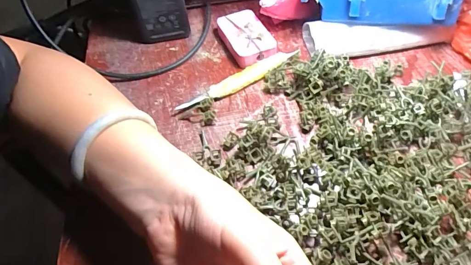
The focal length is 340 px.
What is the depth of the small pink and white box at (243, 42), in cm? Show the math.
Edge pixels: (230, 13), (260, 59)
Actual size across the view ≈ 6.2 cm
Size in pixels = √((260 − 230)² + (59 − 13)²) = 55 px
Distance from the camera = focal length × actual size ÷ size in pixels = 340 × 6.2 ÷ 55 = 38.3 cm
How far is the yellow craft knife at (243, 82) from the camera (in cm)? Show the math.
Edge pixels: (180, 110), (298, 49)
Actual size across the view ≈ 13.9 cm
Size in pixels = √((298 − 180)² + (110 − 49)²) = 133 px
Distance from the camera = focal length × actual size ÷ size in pixels = 340 × 13.9 ÷ 133 = 35.5 cm
